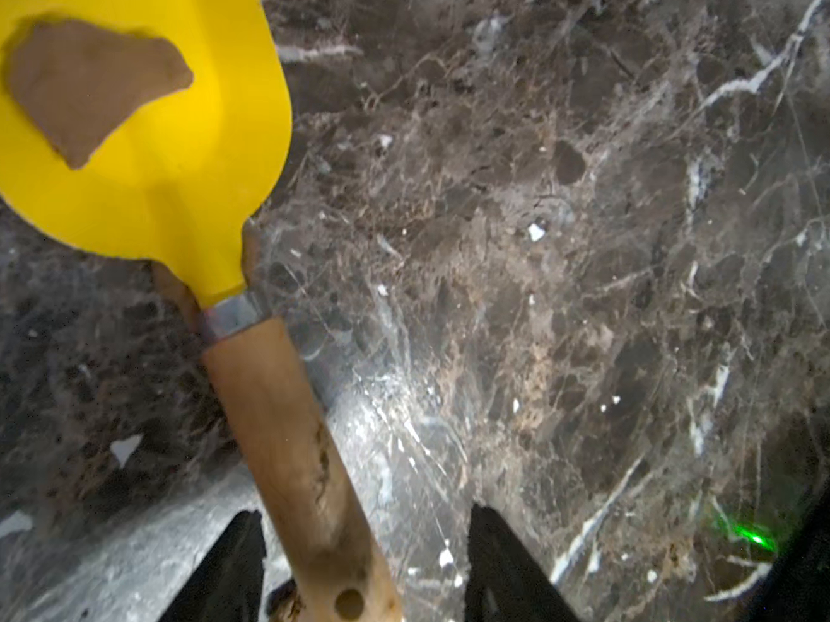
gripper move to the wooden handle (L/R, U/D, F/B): Left 17 millimeters, up 12 millimeters, forward 11 millimeters
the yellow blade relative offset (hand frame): Left 42 millimeters, up 68 millimeters, forward 53 millimeters
